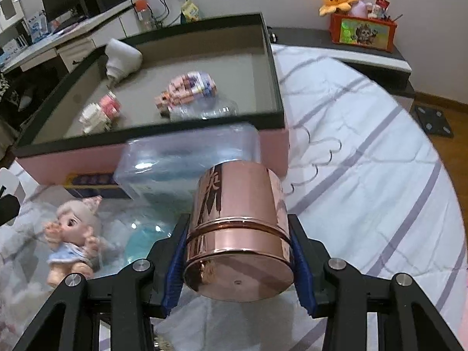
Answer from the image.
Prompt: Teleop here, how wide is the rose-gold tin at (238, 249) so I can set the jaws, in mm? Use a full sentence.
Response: The real width of the rose-gold tin at (238, 249) is roughly 39 millimeters.

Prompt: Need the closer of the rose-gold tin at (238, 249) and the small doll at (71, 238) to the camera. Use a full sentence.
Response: Of the small doll at (71, 238) and the rose-gold tin at (238, 249), the one nearer the lens is the rose-gold tin.

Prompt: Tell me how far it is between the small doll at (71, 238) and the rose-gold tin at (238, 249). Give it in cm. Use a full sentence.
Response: The 3D distance between the small doll at (71, 238) and the rose-gold tin at (238, 249) comes to 13.5 centimeters.

